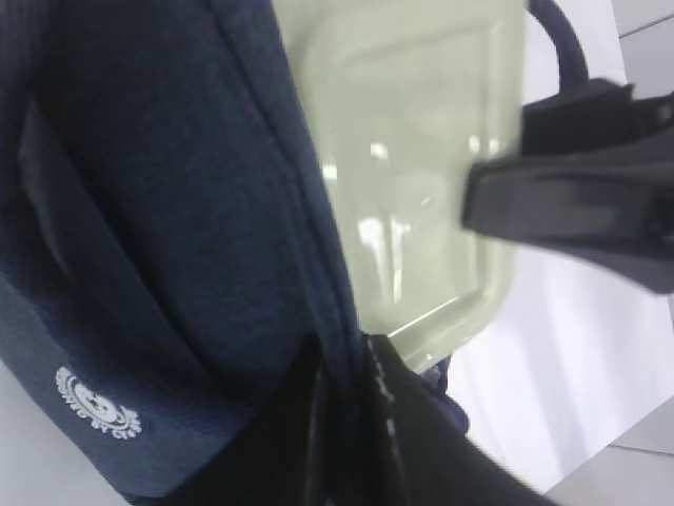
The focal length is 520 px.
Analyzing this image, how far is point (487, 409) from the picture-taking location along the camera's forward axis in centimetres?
34.7

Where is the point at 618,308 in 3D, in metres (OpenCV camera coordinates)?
(0.252, 0.063, 0.472)

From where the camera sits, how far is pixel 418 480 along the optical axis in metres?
0.065

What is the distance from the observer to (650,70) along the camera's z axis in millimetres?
525

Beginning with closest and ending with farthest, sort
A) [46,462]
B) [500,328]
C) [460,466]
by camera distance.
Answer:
[460,466] → [46,462] → [500,328]

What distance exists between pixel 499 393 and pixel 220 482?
1.069 ft

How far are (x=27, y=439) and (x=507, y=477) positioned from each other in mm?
181

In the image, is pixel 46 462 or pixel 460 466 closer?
pixel 460 466

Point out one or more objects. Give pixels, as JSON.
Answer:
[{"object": "small white emblem", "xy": [97, 403]}, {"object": "dark navy fabric lunch bag", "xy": [159, 264]}, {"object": "lunch box", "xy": [415, 169]}]

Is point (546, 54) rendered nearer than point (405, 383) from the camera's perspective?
No

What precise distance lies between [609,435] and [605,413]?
0.87 inches

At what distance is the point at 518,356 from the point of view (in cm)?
37.2

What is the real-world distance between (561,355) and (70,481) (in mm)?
348

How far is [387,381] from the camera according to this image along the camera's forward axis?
9.1 centimetres

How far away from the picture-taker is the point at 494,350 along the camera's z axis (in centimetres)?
35.6

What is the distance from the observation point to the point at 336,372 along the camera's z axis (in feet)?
0.313

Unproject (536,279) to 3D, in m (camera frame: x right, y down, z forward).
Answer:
(0.148, 0.032, 0.393)

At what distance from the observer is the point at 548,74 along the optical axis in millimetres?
416
